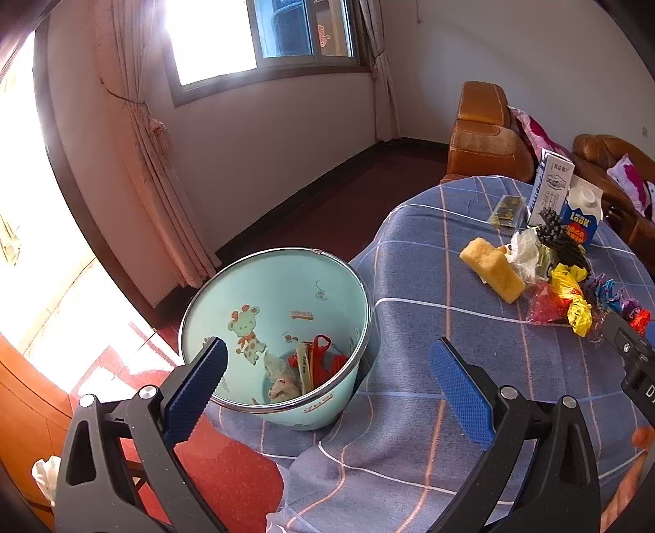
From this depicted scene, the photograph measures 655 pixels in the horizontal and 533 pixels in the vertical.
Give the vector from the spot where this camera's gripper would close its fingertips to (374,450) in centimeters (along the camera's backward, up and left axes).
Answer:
(-3.9, -11.7, -4.0)

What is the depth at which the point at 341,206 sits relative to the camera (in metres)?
1.635

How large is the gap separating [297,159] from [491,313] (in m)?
1.524

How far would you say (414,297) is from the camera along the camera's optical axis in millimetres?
240

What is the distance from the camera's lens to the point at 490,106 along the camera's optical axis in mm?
920

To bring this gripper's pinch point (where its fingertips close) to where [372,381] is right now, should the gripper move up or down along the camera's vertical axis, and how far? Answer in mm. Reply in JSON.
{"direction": "down", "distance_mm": 71}

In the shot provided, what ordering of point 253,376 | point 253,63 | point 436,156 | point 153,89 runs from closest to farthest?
point 253,376 < point 153,89 < point 253,63 < point 436,156

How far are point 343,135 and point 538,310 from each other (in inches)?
77.45

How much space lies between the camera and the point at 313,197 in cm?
175.3

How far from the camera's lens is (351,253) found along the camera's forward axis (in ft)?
4.196

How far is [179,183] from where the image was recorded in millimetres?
814

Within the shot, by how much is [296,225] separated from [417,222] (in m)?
1.242

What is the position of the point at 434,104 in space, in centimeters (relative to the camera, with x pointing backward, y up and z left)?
(-194.0, 161.8, -104.6)

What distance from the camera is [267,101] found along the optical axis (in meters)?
1.130

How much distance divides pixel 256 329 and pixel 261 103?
1233 mm

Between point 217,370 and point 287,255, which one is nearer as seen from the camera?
point 217,370

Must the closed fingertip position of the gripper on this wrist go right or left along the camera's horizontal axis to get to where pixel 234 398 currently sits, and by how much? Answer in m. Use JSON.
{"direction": "left", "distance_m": 0.121}

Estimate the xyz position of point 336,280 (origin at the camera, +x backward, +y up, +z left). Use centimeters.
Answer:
(-33.2, -1.5, -1.1)

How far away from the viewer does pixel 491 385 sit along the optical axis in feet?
0.223

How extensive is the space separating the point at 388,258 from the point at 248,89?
4.063ft

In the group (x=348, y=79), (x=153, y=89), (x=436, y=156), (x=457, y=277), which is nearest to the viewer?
(x=457, y=277)

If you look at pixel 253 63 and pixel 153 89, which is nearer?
pixel 153 89

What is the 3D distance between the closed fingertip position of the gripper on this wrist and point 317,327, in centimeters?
29.8

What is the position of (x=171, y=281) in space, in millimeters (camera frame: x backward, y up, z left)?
(-1009, -57, 724)

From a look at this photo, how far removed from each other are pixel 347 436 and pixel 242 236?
125.9 centimetres

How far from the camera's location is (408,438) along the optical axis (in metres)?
0.155

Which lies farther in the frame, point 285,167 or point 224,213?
point 285,167
